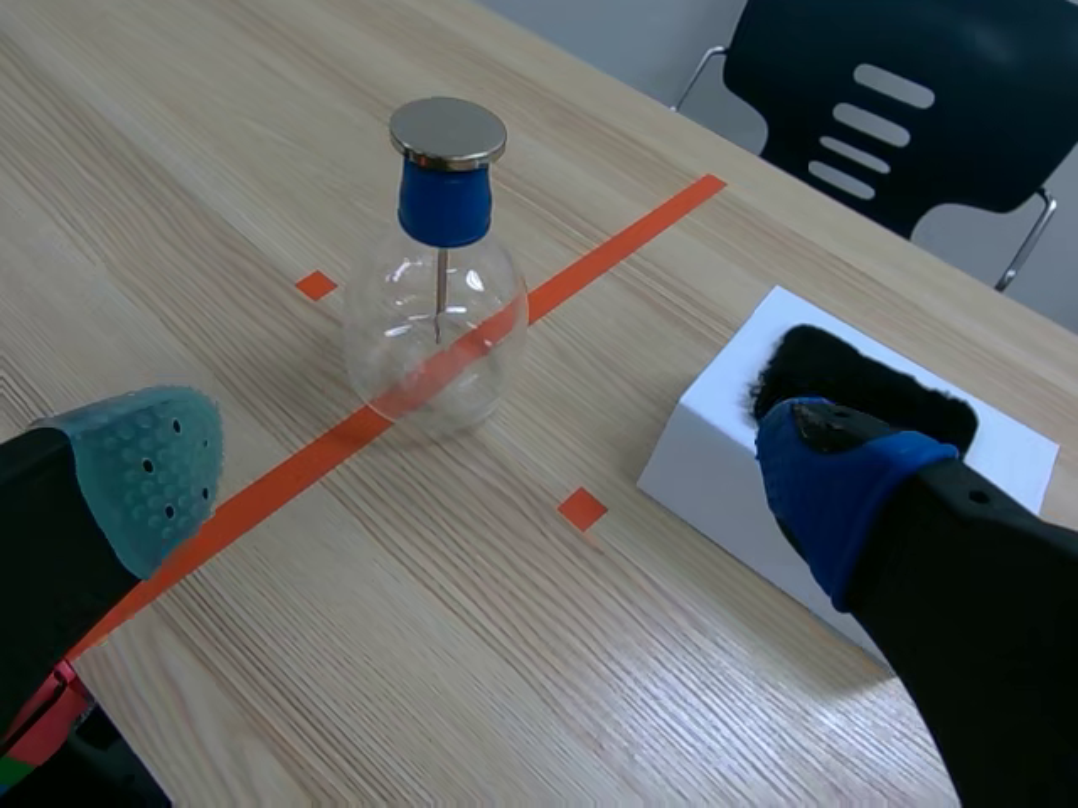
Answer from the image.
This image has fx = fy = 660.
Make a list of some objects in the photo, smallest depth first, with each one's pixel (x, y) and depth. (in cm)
- clear glass flask: [437, 313], 29.6 cm
- white box: [703, 467], 30.9 cm
- black chair: [896, 111], 89.9 cm

